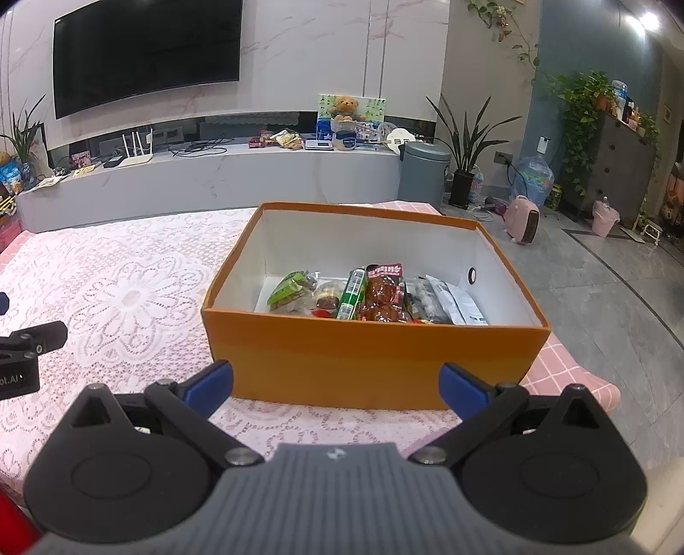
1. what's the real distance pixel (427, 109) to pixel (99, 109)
Approximately 6.6 ft
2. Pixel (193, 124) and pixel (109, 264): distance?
Approximately 4.9 ft
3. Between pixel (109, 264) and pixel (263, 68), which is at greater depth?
Pixel (263, 68)
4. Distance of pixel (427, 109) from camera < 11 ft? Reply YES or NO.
YES
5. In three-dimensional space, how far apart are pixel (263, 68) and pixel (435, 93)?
Approximately 3.3 ft
